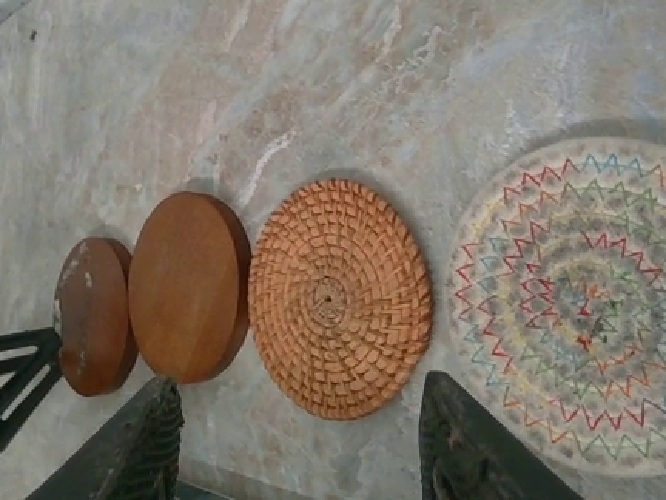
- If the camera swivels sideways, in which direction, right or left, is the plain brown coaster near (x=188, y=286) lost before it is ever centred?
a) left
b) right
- b) right
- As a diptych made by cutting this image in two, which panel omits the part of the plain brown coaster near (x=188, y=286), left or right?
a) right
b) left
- a) right
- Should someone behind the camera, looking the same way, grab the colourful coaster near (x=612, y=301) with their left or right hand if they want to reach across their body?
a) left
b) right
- a) left
